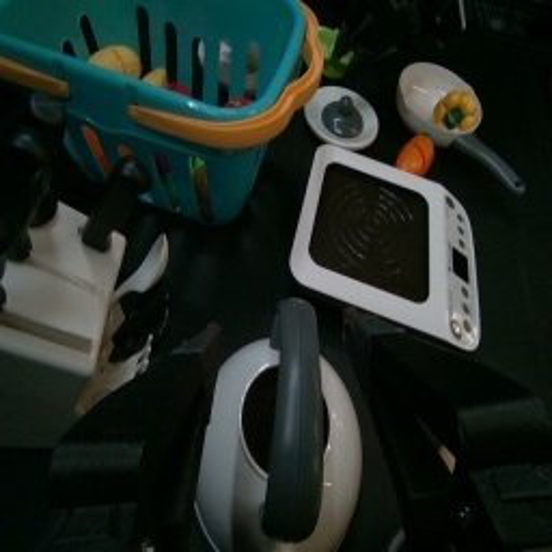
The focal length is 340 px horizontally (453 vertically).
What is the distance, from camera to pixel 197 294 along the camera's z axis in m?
0.310

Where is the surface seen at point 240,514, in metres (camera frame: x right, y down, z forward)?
(-0.021, 0.101, 0.191)

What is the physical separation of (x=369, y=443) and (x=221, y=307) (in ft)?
0.497

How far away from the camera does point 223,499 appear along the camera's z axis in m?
0.195

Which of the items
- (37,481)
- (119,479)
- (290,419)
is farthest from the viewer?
(37,481)

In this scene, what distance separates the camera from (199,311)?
0.995ft

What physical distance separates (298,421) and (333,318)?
0.528 ft

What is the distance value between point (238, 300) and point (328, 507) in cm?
15.9

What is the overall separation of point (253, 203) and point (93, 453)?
30.8 cm

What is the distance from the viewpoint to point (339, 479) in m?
0.202

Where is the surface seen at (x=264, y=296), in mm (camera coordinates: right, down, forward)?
(-12, 13, 317)

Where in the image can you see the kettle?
[277,434]

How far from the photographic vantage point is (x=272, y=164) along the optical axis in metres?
0.393

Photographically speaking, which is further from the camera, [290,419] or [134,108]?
[134,108]

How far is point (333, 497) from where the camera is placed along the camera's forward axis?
19.8 cm

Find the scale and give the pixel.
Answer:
(389,240)

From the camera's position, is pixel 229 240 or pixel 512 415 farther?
pixel 229 240

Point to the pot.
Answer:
(423,98)

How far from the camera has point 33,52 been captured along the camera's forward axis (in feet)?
0.809

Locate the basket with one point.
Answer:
[173, 98]

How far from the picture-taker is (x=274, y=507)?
145mm
